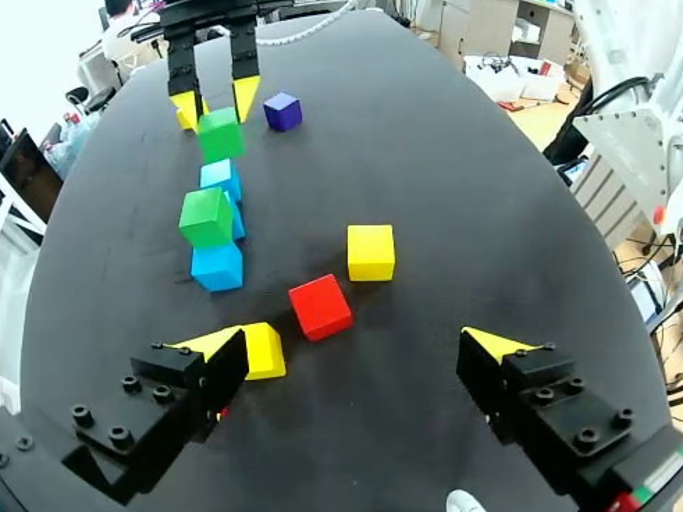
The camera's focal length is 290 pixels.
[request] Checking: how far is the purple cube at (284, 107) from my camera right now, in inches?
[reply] About 11.5 in.
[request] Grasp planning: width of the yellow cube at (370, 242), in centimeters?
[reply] About 3.0 cm.
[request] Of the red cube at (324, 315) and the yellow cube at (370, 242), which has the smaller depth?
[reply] The red cube.
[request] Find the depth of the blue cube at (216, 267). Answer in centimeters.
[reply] About 18.6 cm.
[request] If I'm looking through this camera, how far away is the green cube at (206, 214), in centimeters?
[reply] About 17.6 cm.
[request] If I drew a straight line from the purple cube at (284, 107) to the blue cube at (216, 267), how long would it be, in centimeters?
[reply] About 19.1 cm.
